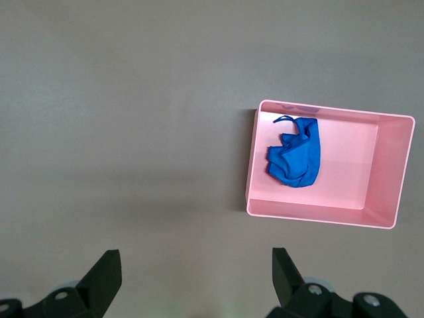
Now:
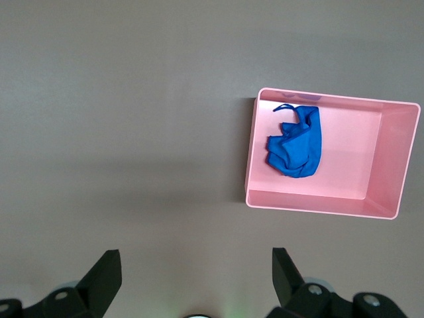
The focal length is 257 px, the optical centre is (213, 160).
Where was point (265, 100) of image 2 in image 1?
[266, 111]
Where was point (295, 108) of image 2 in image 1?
[294, 119]
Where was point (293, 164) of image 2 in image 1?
[293, 174]
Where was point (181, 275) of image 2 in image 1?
[181, 284]
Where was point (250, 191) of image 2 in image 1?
[251, 200]
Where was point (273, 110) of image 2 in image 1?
[274, 122]
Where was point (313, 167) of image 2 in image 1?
[312, 177]
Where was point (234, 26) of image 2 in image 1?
[236, 41]
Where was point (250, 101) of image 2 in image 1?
[251, 113]
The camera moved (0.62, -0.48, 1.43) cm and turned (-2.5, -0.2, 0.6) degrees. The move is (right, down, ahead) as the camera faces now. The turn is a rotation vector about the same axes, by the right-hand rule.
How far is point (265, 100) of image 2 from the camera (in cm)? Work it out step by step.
In image 1: (266, 111)
Lens distortion: small
Corrected for the turn = (266, 111) rotated by (2.5, 0.2, -0.6) degrees = (267, 99)
Shift in x = 267 - 265 = 2 px, too small to triangulate
Depth by eye ≈ 59.3 cm
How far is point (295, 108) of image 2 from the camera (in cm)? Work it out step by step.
In image 1: (294, 119)
Lens distortion: small
Corrected for the turn = (294, 119) rotated by (2.5, 0.2, -0.6) degrees = (295, 106)
Shift in y = 106 - 108 = -2 px, too small to triangulate
Depth by eye ≈ 59.1 cm
